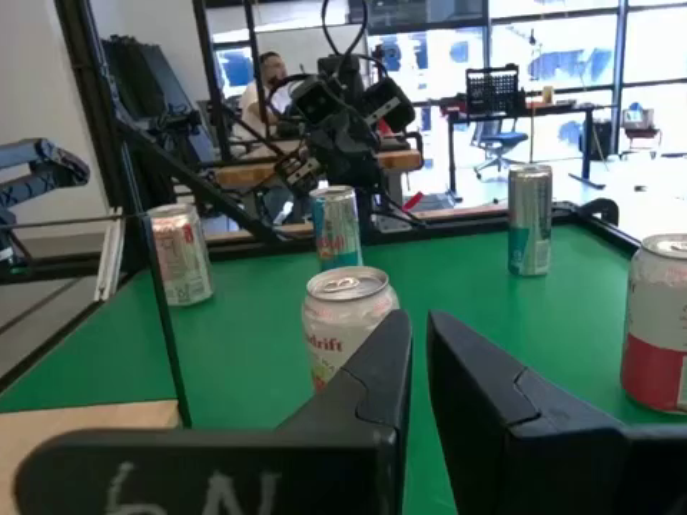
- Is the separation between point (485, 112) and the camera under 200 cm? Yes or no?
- No.
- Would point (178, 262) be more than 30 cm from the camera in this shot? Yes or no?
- Yes.
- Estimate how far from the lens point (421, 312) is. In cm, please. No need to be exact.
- 53 cm.
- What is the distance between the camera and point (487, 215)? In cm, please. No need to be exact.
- 82 cm.
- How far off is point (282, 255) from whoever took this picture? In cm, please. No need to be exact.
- 81 cm.
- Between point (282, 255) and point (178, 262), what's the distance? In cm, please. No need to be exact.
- 23 cm.
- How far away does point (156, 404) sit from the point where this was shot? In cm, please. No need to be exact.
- 35 cm.
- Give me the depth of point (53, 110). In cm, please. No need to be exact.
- 353 cm.
